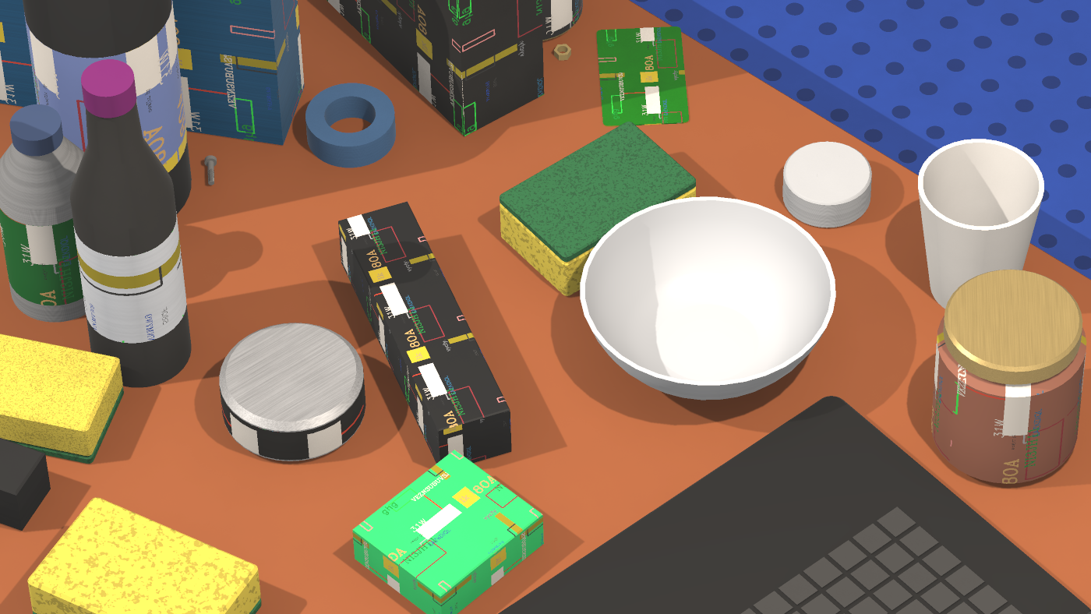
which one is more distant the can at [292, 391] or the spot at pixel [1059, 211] The spot at pixel [1059, 211]
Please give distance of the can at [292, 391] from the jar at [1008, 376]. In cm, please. Approximately 42 cm
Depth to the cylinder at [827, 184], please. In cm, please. Approximately 284 cm
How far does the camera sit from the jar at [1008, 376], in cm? Approximately 264 cm
